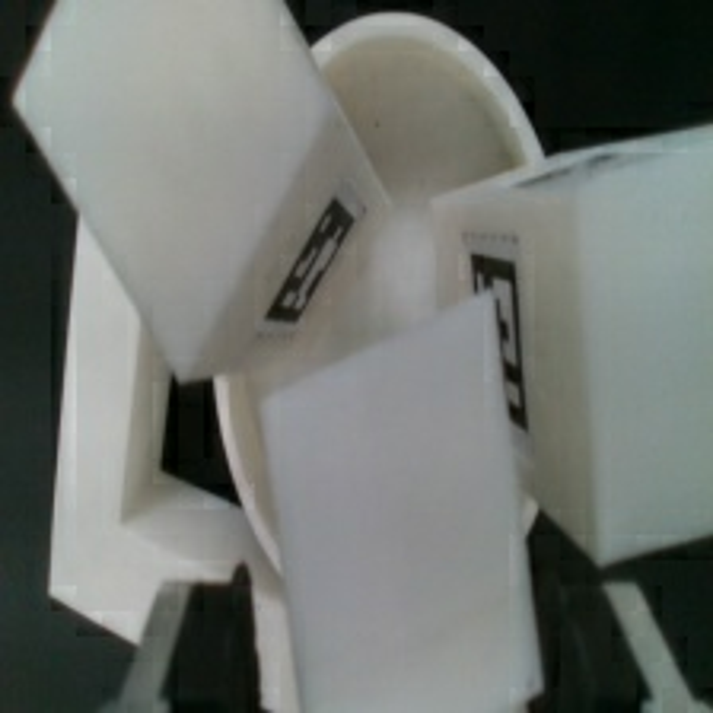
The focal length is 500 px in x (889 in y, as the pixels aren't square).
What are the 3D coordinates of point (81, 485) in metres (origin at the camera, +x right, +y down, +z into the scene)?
(-0.081, 0.022, 0.147)

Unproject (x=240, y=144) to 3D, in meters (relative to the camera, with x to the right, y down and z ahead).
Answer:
(-0.018, -0.017, 0.074)

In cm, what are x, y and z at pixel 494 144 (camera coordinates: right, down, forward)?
(3.8, -3.3, 14.3)

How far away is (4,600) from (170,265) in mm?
161

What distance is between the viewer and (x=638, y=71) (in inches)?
6.28

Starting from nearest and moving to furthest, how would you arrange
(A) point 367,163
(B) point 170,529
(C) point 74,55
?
(C) point 74,55 → (A) point 367,163 → (B) point 170,529

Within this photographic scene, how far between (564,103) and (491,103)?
4.2 cm

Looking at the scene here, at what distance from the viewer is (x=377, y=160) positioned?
6.17 inches

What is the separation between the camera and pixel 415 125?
0.15 meters

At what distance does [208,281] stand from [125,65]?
0.02 meters

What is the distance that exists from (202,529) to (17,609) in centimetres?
8.2

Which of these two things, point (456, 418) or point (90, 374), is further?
point (90, 374)

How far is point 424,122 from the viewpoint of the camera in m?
0.15

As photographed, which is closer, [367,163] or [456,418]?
[456,418]

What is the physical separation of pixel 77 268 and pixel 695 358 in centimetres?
14.5

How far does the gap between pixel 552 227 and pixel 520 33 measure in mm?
92

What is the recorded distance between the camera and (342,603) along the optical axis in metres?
0.07

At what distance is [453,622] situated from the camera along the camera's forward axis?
0.246ft

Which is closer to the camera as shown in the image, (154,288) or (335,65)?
(154,288)

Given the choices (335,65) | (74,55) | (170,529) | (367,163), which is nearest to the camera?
(74,55)

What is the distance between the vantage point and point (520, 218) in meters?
0.09

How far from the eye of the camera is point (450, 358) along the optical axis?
2.85 inches

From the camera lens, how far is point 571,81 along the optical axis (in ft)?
0.53
